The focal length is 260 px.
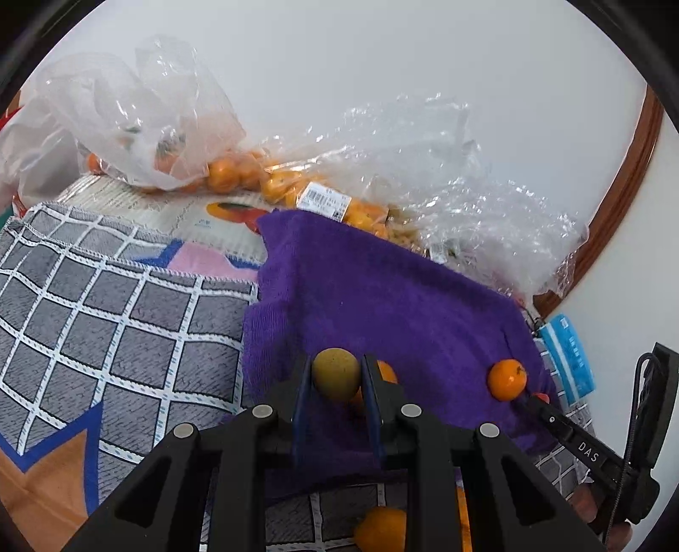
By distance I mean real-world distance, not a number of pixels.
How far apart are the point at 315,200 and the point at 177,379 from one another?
23.0 centimetres

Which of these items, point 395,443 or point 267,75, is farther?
point 267,75

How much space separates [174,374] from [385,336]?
0.515 feet

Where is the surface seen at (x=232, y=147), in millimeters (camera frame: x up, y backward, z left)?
(177, -261, 123)

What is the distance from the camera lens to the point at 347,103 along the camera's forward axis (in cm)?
28.4

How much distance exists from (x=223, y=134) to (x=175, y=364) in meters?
0.207

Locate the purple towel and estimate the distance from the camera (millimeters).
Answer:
[374, 297], 237 millimeters

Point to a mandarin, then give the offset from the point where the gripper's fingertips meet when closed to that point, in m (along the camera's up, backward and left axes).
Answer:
(506, 379), offset (-0.045, -0.067, -0.162)

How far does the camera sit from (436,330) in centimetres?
24.3

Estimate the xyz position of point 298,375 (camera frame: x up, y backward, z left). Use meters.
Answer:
(-0.032, -0.098, 0.014)

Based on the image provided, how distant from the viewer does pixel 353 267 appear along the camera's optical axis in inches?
9.55

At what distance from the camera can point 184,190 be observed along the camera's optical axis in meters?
0.230

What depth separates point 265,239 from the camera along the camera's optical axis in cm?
22.0

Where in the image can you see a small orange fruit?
[387, 372]

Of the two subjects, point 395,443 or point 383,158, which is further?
point 383,158

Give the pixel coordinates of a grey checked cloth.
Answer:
[106, 306]

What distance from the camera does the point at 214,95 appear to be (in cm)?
15.8

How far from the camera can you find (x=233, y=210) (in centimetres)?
24.6

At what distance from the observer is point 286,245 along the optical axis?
0.186 metres

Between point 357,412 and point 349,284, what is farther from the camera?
point 349,284

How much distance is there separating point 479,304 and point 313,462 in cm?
29.8

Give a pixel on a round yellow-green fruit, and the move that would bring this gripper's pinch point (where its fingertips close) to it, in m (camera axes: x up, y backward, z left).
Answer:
(335,379), offset (-0.001, 0.024, -0.001)
